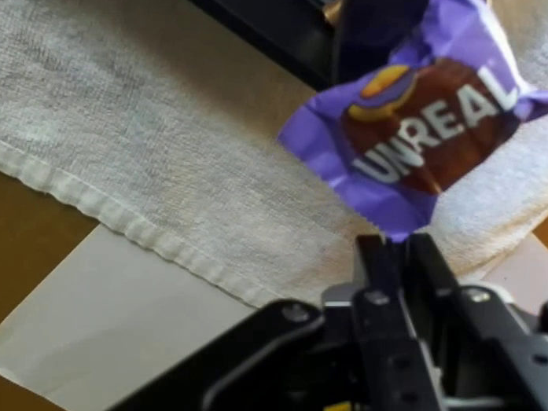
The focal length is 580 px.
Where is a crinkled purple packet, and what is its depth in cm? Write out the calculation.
Position in the image: (397, 131)
Edge pixels: (337, 194), (504, 35)
Size in pixels = sqrt((504 - 337)^2 + (194 - 35)^2) = 231 px
Real size: about 5.5 cm
Depth = focal length * real size / size in pixels = 580 * 5.5 / 231 = 13.8 cm
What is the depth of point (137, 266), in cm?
30.0
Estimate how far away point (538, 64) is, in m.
0.240
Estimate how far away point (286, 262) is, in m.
0.294
